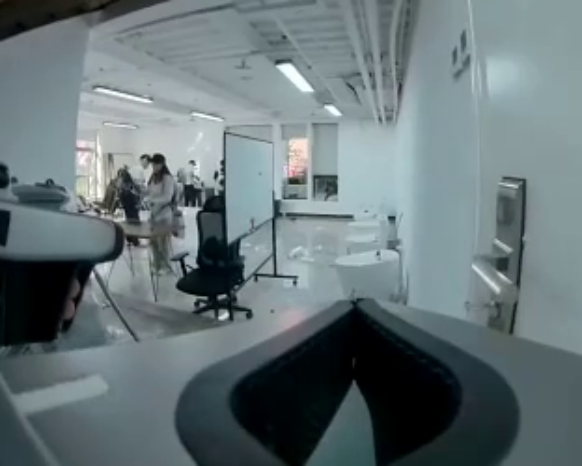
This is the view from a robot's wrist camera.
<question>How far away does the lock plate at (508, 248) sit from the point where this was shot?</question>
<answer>~0.33 m</answer>
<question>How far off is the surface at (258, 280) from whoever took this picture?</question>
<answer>~3.53 m</answer>
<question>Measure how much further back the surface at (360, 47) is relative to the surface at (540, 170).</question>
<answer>~1.74 m</answer>
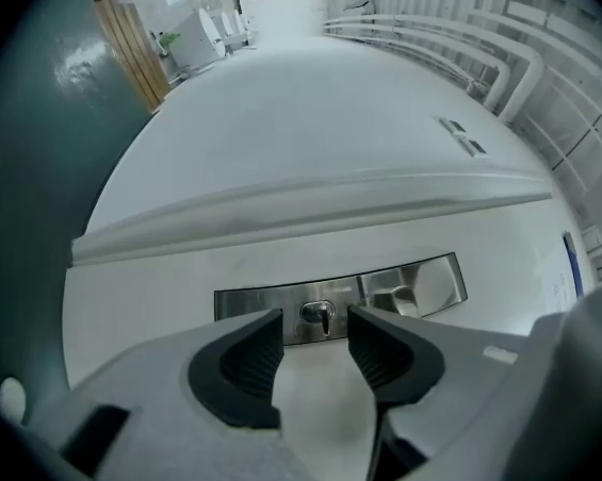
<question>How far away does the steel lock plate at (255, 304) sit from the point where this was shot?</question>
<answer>~0.17 m</answer>
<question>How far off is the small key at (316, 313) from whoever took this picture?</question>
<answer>~0.16 m</answer>
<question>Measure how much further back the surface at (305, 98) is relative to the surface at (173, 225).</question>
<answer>~0.17 m</answer>
